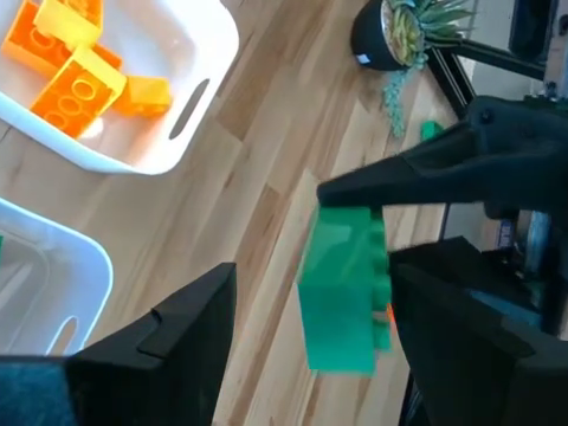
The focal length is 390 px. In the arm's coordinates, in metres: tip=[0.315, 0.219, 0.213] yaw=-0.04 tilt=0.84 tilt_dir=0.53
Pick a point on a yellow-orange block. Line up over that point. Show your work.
Yellow-orange block: pixel (84, 89)
Spot straight below the gripper: (320, 283)
Offset right in the picture ≈ -0.017 m
Offset up in the picture ≈ 0.106 m
Picture right, in the arm's axes = (cos(yaw), sin(yaw)) = (cos(-0.04), sin(-0.04)) = (0.999, -0.040)
Picture up, in the arm's axes = (-sin(yaw), cos(yaw)) = (0.040, 0.999)
Move = offset right * picture right + offset up * picture up = -0.017 * (0.999, -0.040) + 0.106 * (0.040, 0.999) = (-0.013, 0.107) m
New position = tip + move = (0.315, 0.219) + (-0.013, 0.107) = (0.302, 0.326) m
Length of the move = sqrt((-0.013)^2 + 0.107^2) = 0.108 m
Lined up to begin with (within 0.02 m)? 0.108 >= 0.02, so no
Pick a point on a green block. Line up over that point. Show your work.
Green block: pixel (344, 279)
Spot straight below the gripper: (320, 283)
Offset right in the picture ≈ -0.001 m
Offset up in the picture ≈ 0.002 m
Picture right, in the arm's axes = (cos(yaw), sin(yaw)) = (cos(-0.04), sin(-0.04)) = (0.999, -0.040)
Picture up, in the arm's axes = (-sin(yaw), cos(yaw)) = (0.040, 0.999)
Move = offset right * picture right + offset up * picture up = -0.001 * (0.999, -0.040) + 0.002 * (0.040, 0.999) = (-0.001, 0.002) m
New position = tip + move = (0.315, 0.219) + (-0.001, 0.002) = (0.314, 0.221) m
Length of the move = sqrt((-0.001)^2 + 0.002^2) = 0.002 m
Lined up to begin with (within 0.02 m)? 0.002 < 0.02, so yes
